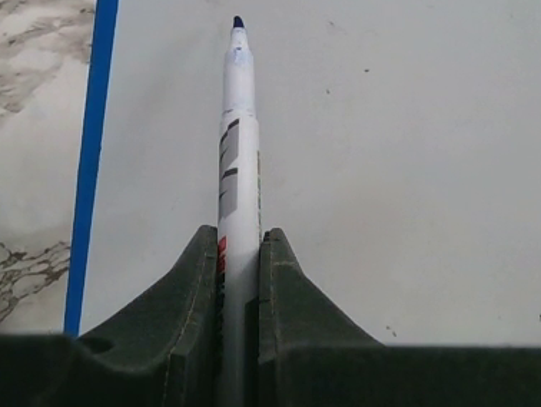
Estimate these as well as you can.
Q: What's the depth of the surface at (464, 175) in this frame (cm)?
A: ~22.5 centimetres.
Q: Roughly how far is the surface at (49, 384) from the surface at (201, 46) in the actual scene (cm)?
A: ~14.5 centimetres.
Q: Which one is more distant from the lens: the surface at (431, 68) or the surface at (49, 384)?
A: The surface at (431, 68).
Q: Which is further off, the surface at (63, 255) or the surface at (477, 161)?
A: The surface at (63, 255).
Q: Which is at a greater distance from the camera, the surface at (201, 46) or the surface at (445, 73)?
A: The surface at (445, 73).
Q: Report the point-to-point distance between the surface at (477, 161) and the surface at (63, 255). Give it in cm.
A: ~18.9 centimetres.
